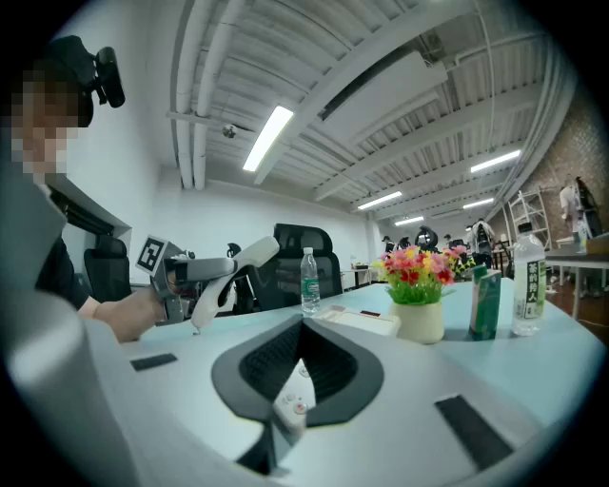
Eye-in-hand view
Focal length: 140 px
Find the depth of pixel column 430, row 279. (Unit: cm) Roughly 19 centimetres.
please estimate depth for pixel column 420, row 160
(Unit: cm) Roughly 233 centimetres.
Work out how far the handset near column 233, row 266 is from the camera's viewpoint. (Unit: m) Roughly 0.21 metres.
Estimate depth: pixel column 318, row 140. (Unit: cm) Roughly 207 centimetres.
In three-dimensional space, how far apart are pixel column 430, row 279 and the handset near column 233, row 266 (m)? Roughly 0.32 metres.
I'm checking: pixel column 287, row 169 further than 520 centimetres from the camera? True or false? False.
